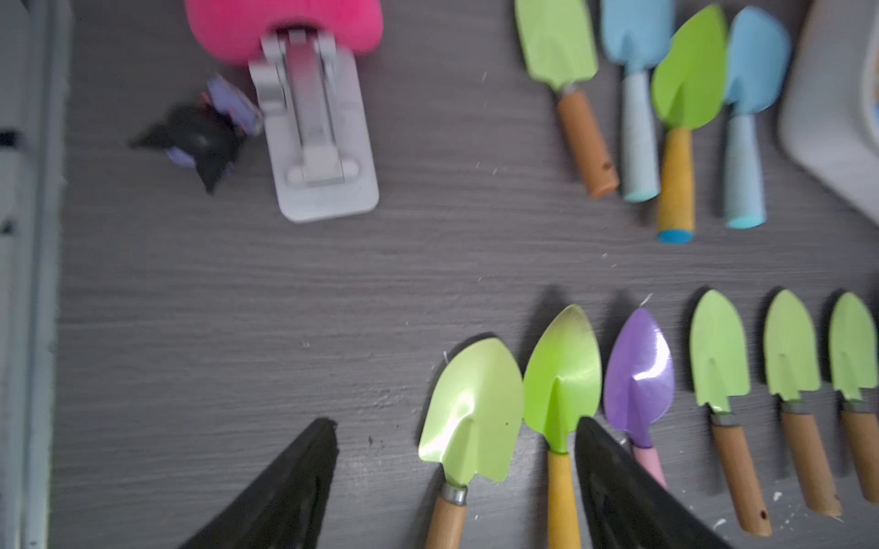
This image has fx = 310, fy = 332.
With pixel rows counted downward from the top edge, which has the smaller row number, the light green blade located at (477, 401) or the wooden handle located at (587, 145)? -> The wooden handle
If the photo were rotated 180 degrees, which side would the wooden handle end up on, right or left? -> Left
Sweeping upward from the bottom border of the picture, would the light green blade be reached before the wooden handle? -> Yes
